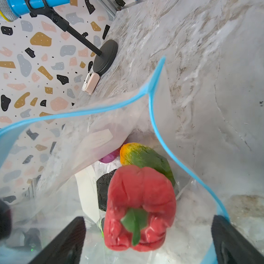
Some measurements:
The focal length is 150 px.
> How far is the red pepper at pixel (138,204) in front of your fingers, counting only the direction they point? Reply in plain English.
The forward offset of the red pepper at pixel (138,204) from the gripper's fingertips along the gripper's axis is 23 millimetres.
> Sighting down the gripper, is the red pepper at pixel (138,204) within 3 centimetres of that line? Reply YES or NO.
YES
